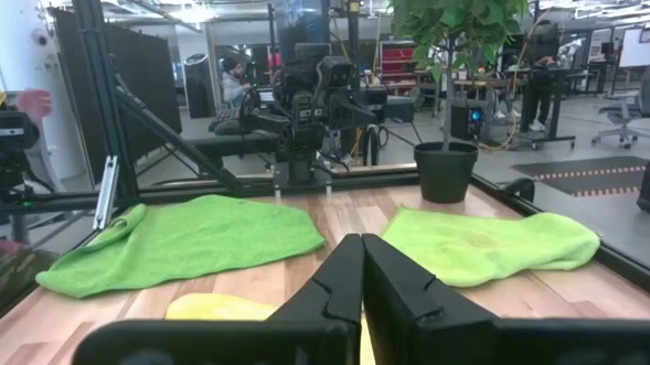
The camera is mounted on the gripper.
Find the depth of the surface at x=188, y=30. Reply in plain English.
=> The range from the camera to the surface at x=188, y=30 is 12.1 ft.
Find the distance between the surface at x=552, y=11 and the camera. Reply in plain English.
=> The surface at x=552, y=11 appears at a camera distance of 14.2 ft.
Please tell me whether the surface at x=624, y=49 or the surface at x=478, y=212 is farther from the camera. Reply in plain English.
=> Of the surface at x=624, y=49 and the surface at x=478, y=212, the more distant from the viewpoint is the surface at x=624, y=49.
